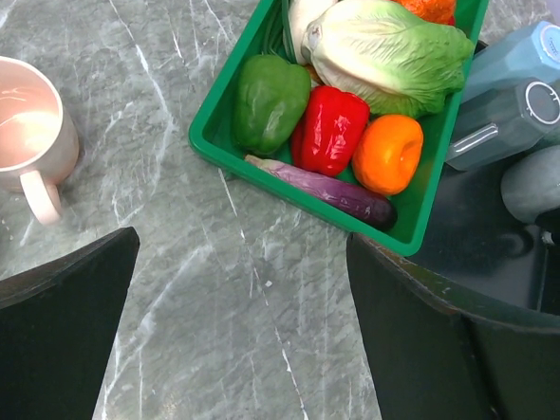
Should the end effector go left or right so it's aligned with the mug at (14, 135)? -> I'm going with left.
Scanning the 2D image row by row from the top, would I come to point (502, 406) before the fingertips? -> No.
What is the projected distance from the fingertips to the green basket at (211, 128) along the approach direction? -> Around 19.3cm to go.
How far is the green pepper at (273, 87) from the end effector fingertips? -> Around 22.6cm, I'd say.
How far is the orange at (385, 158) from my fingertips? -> It's 26.0cm.
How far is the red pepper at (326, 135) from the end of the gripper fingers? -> The gap is 23.5cm.
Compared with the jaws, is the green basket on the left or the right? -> Easy: left.
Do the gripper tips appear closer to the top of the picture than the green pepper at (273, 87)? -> No.
